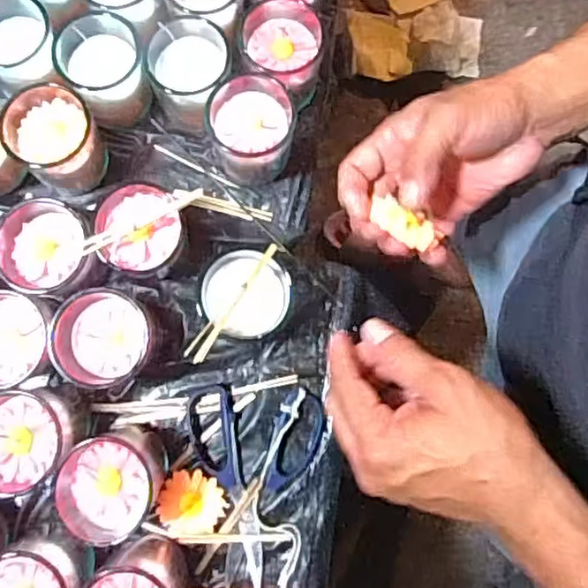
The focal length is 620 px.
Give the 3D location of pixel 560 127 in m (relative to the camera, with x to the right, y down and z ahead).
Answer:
(0.169, -0.108, 0.394)

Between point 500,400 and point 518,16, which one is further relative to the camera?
point 518,16

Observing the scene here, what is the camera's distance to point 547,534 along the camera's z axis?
1.090 ft

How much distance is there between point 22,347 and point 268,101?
27.8 cm

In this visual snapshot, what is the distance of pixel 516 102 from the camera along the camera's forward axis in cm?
37.1

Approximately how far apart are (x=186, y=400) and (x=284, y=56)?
306mm

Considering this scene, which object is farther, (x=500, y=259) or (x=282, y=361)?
(x=500, y=259)

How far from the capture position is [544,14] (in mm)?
1379

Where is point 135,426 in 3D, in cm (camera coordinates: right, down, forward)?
(-13.5, 10.9, 53.3)

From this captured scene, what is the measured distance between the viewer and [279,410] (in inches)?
21.35

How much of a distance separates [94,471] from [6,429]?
0.072 m

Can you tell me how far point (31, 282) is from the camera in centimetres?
46.9

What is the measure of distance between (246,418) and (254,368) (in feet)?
0.137

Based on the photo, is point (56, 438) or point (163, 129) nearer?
point (56, 438)

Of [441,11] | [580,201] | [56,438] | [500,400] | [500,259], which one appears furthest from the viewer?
[441,11]

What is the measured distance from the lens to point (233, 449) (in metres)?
0.538

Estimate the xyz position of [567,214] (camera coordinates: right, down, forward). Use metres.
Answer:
(0.225, -0.069, 0.523)

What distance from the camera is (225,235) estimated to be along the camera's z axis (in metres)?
0.559

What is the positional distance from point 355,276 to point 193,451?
0.206 m

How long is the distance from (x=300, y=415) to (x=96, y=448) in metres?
0.171

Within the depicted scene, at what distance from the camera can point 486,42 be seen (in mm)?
1342

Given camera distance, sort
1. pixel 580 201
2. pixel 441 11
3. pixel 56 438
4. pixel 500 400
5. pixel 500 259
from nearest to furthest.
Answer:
pixel 500 400, pixel 56 438, pixel 580 201, pixel 500 259, pixel 441 11

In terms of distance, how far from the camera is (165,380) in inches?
21.44
